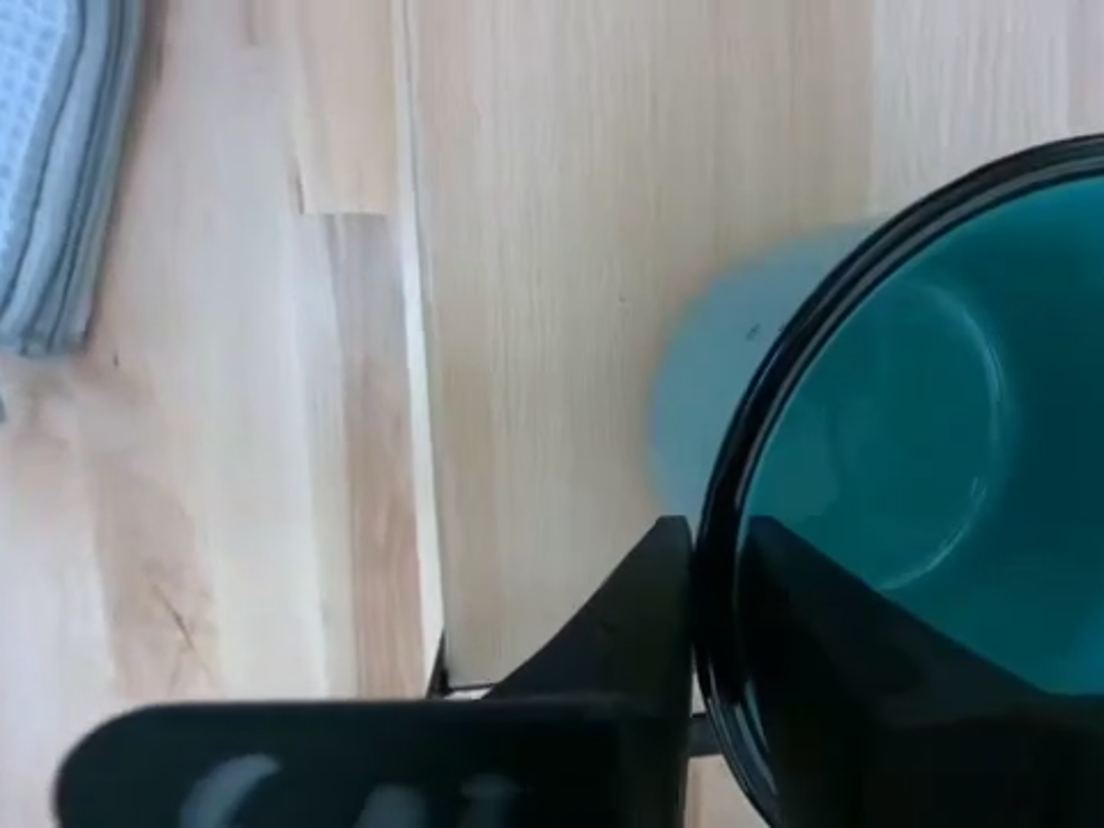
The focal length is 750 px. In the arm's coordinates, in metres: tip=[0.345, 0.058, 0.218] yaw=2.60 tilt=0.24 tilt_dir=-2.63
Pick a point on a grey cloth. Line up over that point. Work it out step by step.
Grey cloth: pixel (17, 65)
Going straight down, the gripper lands at: (646, 452)
Gap right in the image ≈ -0.207 m
Gap up in the image ≈ 0.122 m
Image right, in the arm's axes = (cos(yaw), sin(yaw)) = (cos(2.60), sin(2.60)) = (-0.857, 0.516)
Image up, in the arm's axes = (-sin(yaw), cos(yaw)) = (-0.516, -0.857)
Move = gap right × image right + gap up × image up = -0.207 × (-0.857, 0.516) + 0.122 × (-0.516, -0.857) = (0.114, -0.211) m
Target = tip + move = (0.345, 0.058) + (0.114, -0.211) = (0.459, -0.153) m
Length of the move = √(0.114² + (-0.211)²) = 0.240 m
Lined up before the move (within 0.02 m)? 0.240 ≥ 0.02, so no
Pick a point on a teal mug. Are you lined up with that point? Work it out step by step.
Teal mug: pixel (1029, 387)
Going straight down, the gripper lands at: (646, 452)
Gap right in the image ≈ 0.082 m
Gap up in the image ≈ 0.019 m
Image right, in the arm's axes = (cos(yaw), sin(yaw)) = (cos(2.60), sin(2.60)) = (-0.857, 0.516)
Image up, in the arm's axes = (-sin(yaw), cos(yaw)) = (-0.516, -0.857)
Move = gap right × image right + gap up × image up = 0.082 × (-0.857, 0.516) + 0.019 × (-0.516, -0.857) = (-0.080, 0.026) m
Target = tip + move = (0.345, 0.058) + (-0.080, 0.026) = (0.265, 0.084) m
Length of the move = √((-0.080)² + 0.026²) = 0.084 m
Lined up (within 0.02 m)? 0.084 ≥ 0.02, so no
